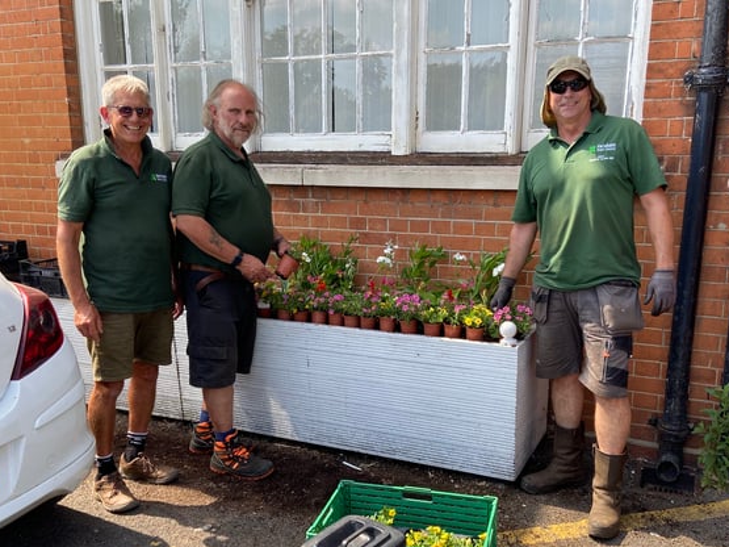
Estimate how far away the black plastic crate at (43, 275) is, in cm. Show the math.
Edges: (20, 277), (61, 277)
Physical span ≈ 29.0 cm
Apparent span = 61 − 20 = 41 px
Focal length ≈ 770 px
Distance from the camera = focal length × physical span / apparent span = 770 × 29.0 / 41 = 544.6 cm
